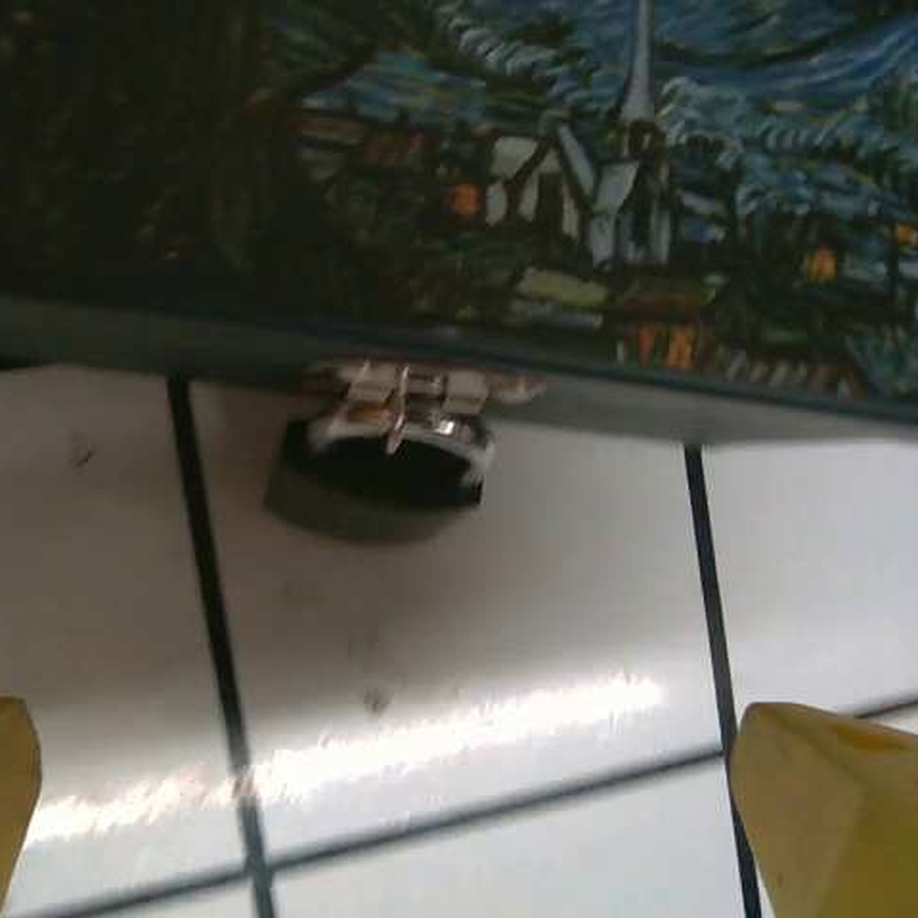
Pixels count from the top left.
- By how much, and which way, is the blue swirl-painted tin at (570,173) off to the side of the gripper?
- Right by 16 mm.
